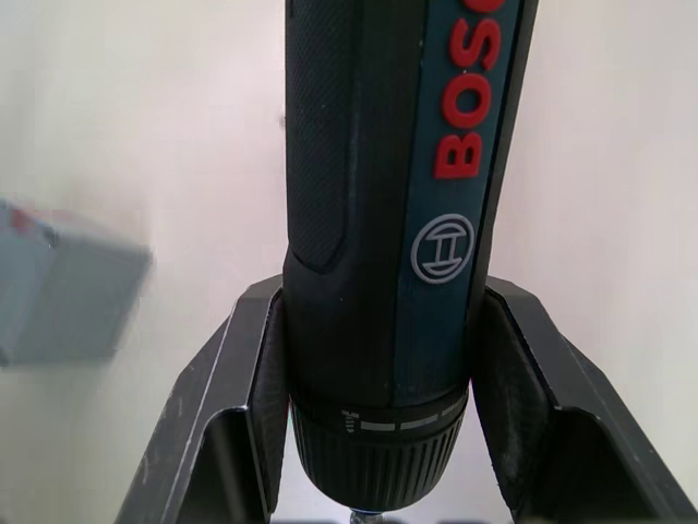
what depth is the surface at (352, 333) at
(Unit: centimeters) It's about 6.7 cm away.
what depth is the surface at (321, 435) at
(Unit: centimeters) 8.0 cm.
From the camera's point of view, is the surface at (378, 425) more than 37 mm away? yes
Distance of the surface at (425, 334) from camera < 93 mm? yes
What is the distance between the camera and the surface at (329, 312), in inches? Estimated at 2.7 in.
